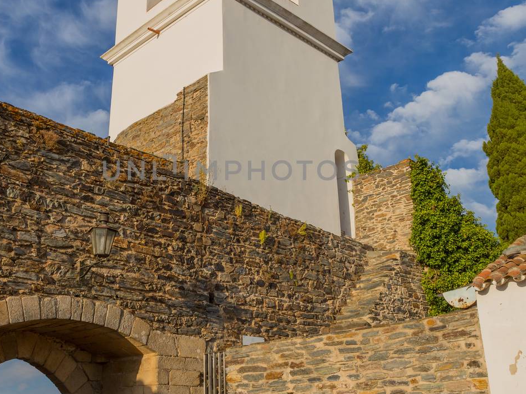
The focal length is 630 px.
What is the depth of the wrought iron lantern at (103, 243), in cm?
655.5
